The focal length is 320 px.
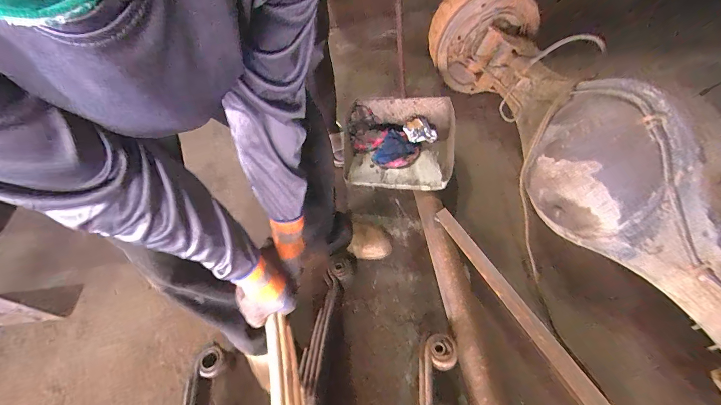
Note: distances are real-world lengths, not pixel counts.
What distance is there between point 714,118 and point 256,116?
0.815 metres

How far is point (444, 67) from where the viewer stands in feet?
3.630

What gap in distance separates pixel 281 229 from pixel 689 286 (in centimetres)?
74.4

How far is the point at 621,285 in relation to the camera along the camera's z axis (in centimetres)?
83.8

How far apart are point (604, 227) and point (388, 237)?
1.711 ft

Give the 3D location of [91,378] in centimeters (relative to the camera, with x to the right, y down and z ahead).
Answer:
(-70.7, 46.3, 83.9)

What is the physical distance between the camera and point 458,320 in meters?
0.735

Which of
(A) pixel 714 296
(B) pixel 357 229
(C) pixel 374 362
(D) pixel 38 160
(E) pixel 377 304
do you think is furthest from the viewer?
(B) pixel 357 229

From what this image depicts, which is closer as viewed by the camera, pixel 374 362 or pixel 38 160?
pixel 38 160

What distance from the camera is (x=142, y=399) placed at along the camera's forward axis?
0.789m

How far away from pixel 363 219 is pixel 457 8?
29.02 inches

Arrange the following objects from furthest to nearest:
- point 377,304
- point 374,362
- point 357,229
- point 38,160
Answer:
1. point 357,229
2. point 377,304
3. point 374,362
4. point 38,160

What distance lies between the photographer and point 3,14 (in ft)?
0.326

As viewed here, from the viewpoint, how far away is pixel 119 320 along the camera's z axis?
0.925 meters

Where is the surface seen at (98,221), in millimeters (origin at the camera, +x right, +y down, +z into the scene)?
(-238, 17, 289)

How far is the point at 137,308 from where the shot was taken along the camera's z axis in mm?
940

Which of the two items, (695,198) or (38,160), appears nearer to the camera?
(38,160)

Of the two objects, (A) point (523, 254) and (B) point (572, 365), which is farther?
(A) point (523, 254)

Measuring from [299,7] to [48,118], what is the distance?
199mm

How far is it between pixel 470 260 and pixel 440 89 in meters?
0.742

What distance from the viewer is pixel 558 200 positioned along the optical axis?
28.01 inches

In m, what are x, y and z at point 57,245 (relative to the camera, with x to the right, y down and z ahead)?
(-1.052, 0.150, 1.107)

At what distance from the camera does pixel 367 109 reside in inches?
41.91
